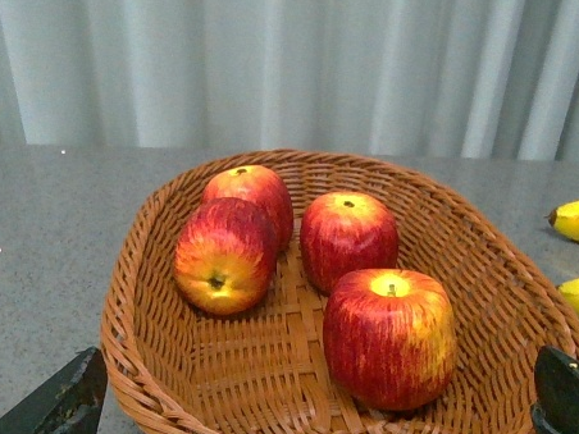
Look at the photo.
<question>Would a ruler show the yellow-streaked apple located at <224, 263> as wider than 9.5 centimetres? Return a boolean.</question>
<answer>false</answer>
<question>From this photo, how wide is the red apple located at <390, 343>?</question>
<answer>Probably around 6.5 centimetres.</answer>
